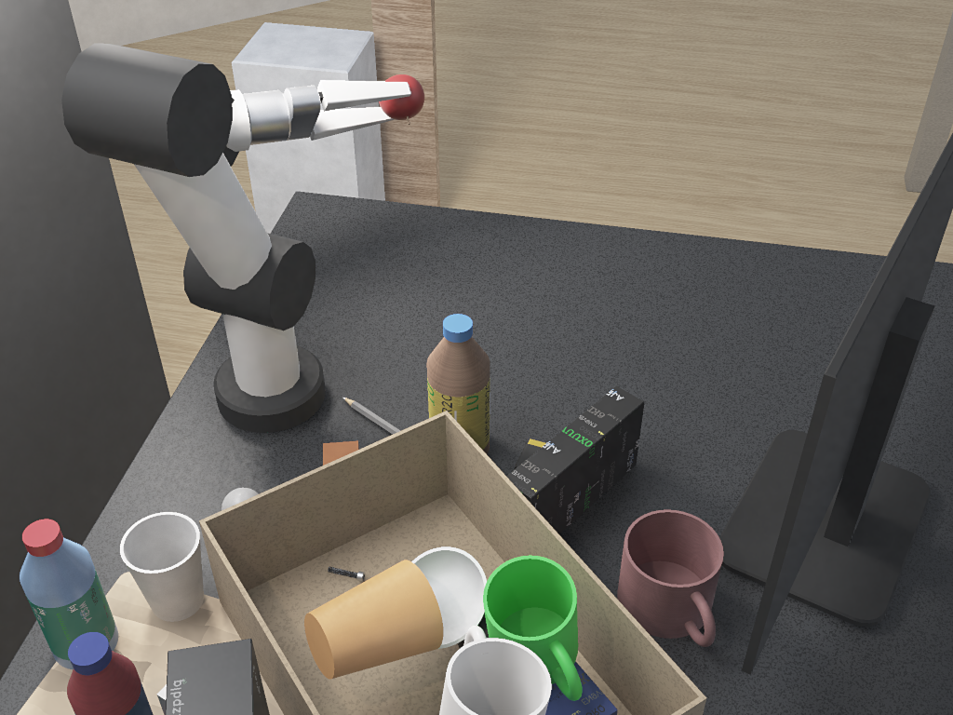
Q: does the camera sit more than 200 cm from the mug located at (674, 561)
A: no
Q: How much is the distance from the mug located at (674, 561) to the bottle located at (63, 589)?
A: 56.9 cm
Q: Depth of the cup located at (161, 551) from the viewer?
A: 104.0 cm
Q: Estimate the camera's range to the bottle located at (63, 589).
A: 92.3 cm
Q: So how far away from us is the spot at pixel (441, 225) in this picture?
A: 153.7 cm
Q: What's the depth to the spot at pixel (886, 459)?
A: 119.3 cm
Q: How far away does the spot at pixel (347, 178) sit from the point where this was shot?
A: 247.3 cm
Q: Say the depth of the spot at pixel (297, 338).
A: 135.2 cm
